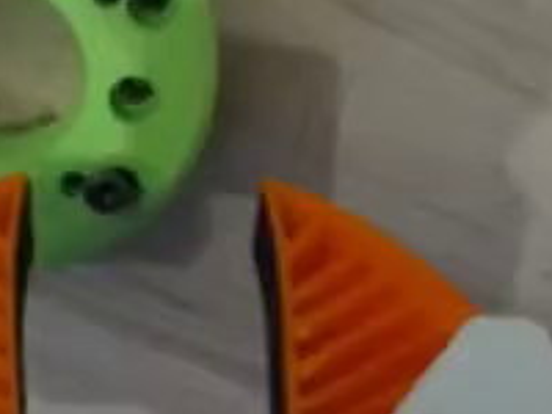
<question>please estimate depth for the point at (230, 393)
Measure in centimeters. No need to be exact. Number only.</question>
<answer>25</answer>
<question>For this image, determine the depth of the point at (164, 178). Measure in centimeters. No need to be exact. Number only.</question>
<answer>21</answer>
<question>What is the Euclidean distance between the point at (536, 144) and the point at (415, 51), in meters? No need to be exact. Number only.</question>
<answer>0.04</answer>
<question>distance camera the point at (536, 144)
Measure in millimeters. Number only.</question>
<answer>232</answer>
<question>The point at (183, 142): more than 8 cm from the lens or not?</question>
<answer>yep</answer>
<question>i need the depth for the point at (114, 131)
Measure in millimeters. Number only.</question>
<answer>199</answer>
